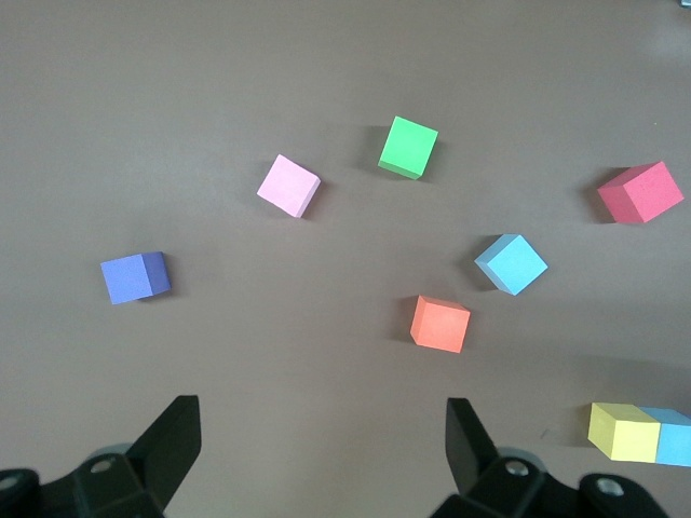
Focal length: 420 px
(1) How far do I need to slide sideways to line up with the orange block?
(A) right 5.4 in
(B) left 5.4 in
Solution: (A) right 5.4 in
(2) How much approach distance remains between the fingertips and the orange block?
(A) 8.0 in
(B) 16.0 in
Solution: (B) 16.0 in
(3) What lateral correction lines the TCP up with the pink cube?
(A) right 2.8 in
(B) left 2.8 in
Solution: (B) left 2.8 in
(4) Identify whether the end effector should move up or down in the wrist image to point at the pink cube.
(A) up
(B) down
Solution: (A) up
